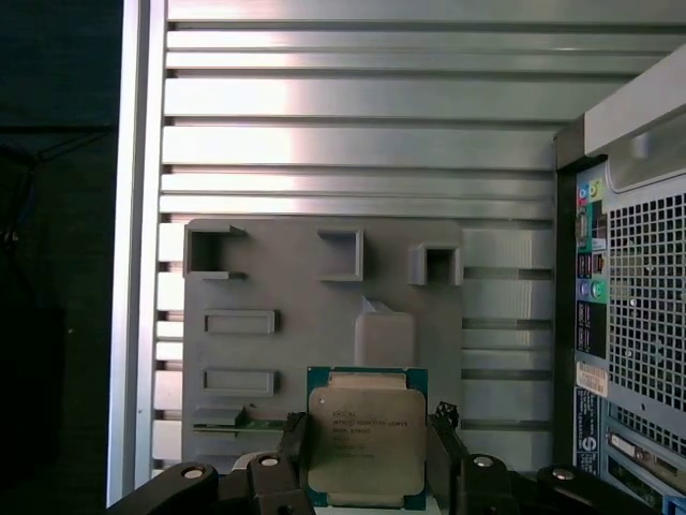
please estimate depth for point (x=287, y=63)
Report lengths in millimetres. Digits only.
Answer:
345
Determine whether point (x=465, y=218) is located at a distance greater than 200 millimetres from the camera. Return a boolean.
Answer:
True
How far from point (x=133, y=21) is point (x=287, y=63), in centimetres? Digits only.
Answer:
13.5
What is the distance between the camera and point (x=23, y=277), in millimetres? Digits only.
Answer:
1189
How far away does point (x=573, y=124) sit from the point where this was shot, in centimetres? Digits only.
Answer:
29.4
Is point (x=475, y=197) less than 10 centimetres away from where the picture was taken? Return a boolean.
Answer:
False
